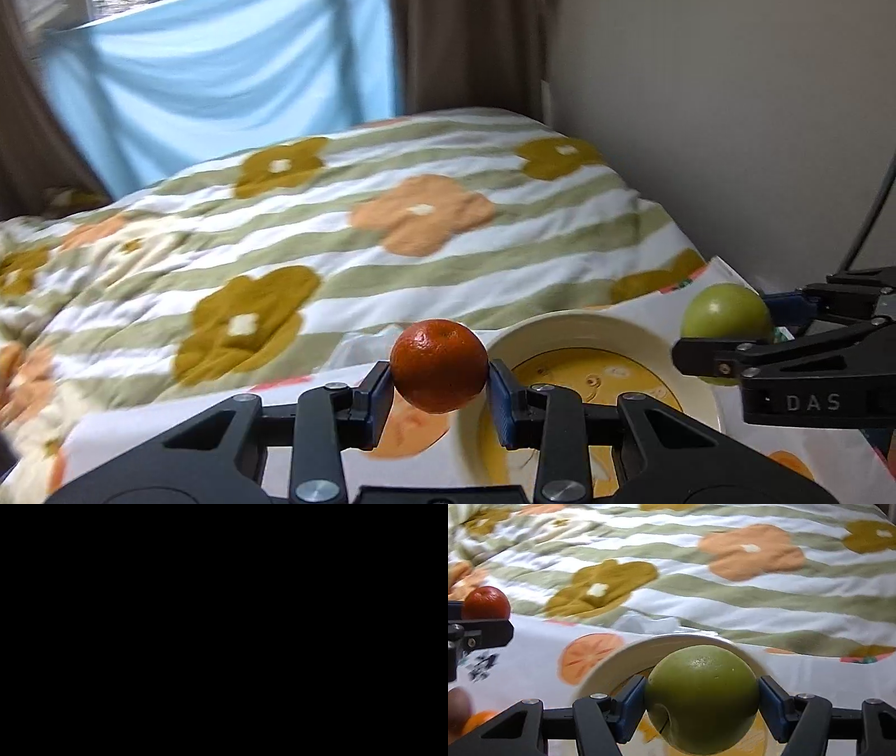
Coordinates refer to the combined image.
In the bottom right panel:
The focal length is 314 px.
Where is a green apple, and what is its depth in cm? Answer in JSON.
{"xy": [702, 699], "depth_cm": 11.4}
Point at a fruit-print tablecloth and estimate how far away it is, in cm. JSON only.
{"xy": [536, 660], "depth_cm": 35.1}
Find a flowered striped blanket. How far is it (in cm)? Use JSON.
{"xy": [696, 558], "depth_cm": 79.9}
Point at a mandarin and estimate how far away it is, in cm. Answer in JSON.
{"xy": [486, 602], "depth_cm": 16.3}
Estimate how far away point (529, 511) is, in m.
1.15
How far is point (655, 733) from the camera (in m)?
0.27
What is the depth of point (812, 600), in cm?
64.9
